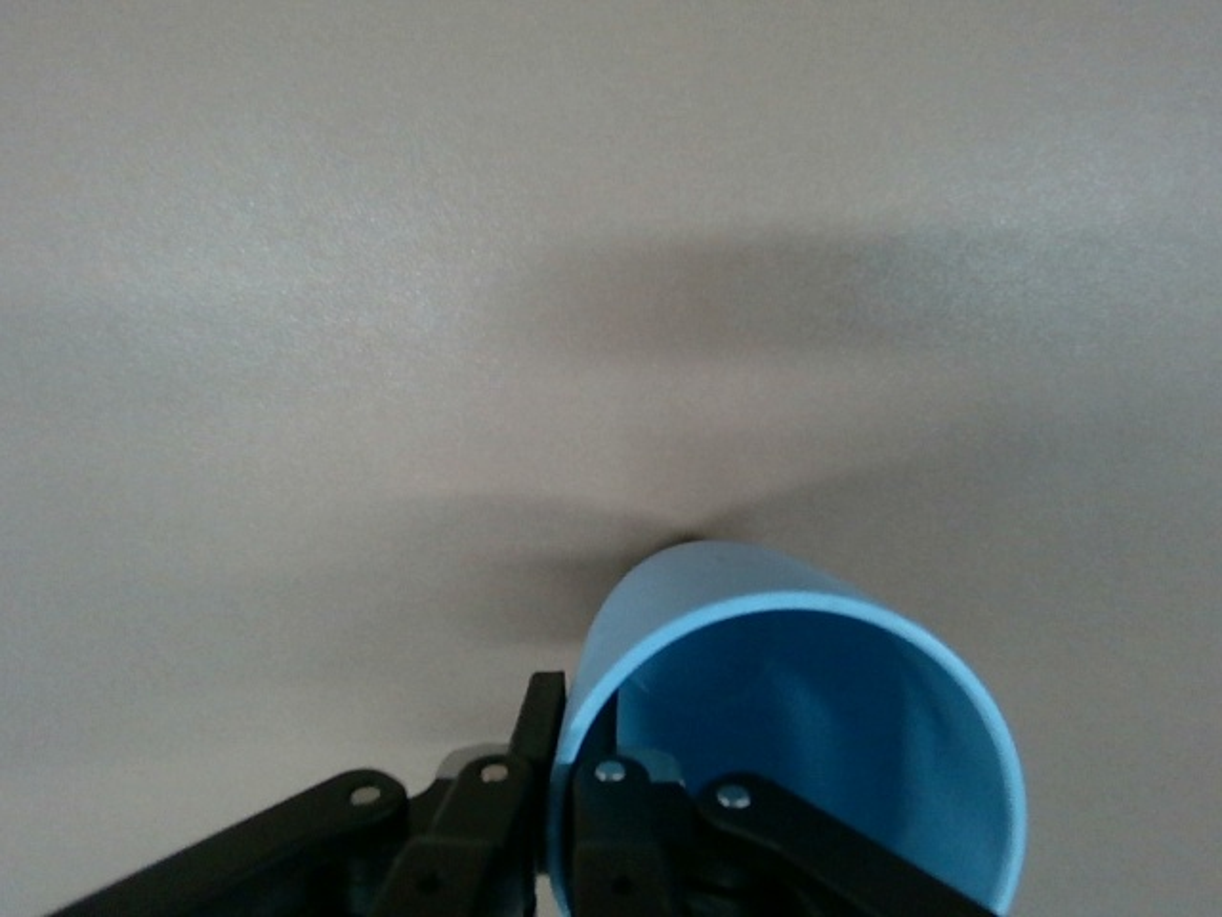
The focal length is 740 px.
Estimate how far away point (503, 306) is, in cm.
19.9
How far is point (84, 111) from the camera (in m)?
0.19
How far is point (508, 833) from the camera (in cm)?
10.1
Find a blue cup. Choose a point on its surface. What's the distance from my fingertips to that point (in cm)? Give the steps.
Where the fingertips would meet: at (570, 746), depth ≈ 16.4 cm
Blue cup: at (745, 660), depth ≈ 21.8 cm
Ahead = object depth - fingertip depth = 21.8 - 16.4 = 5.4 cm
Right of the fingertips ≈ 4.8 cm
Down from the fingertips ≈ -0.5 cm
Straight-line distance = √(ahead² + right² + down²) = √(5.4² + 4.8² + (-0.5)²) = 7.2 cm
